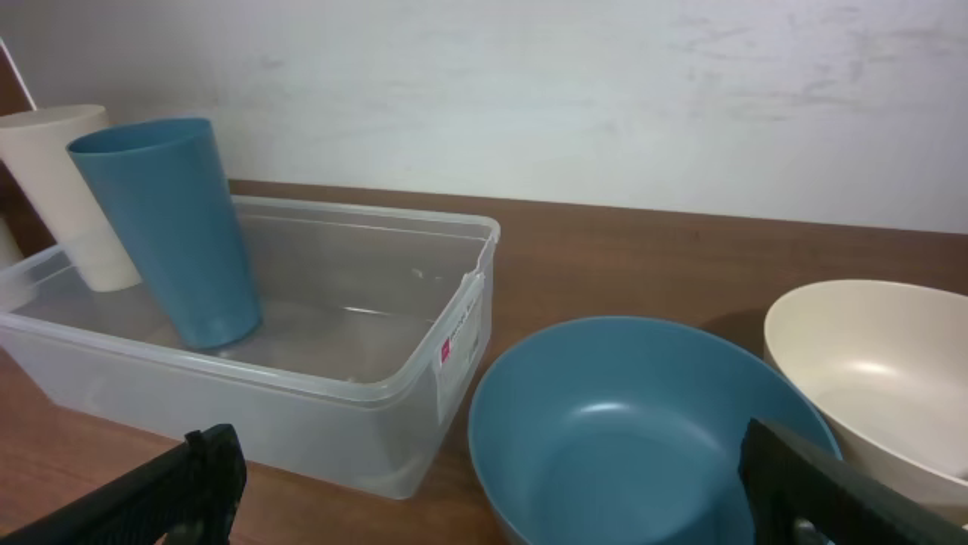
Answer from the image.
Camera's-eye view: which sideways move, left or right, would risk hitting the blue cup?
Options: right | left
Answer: left
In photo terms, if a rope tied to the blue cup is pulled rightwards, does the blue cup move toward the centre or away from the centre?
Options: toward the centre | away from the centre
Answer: toward the centre
